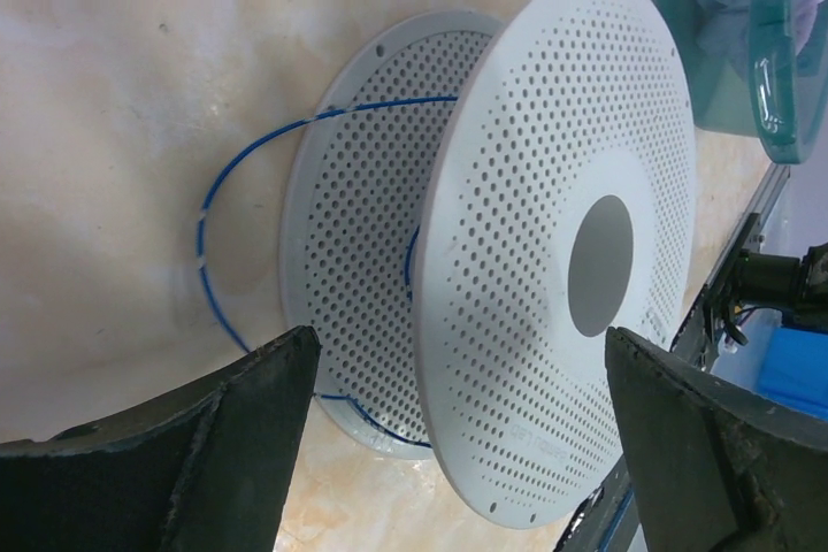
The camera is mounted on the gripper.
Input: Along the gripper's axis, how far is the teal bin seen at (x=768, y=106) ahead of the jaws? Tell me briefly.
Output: 21.2 centimetres more.
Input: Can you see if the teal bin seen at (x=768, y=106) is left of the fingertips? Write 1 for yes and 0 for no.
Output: 0
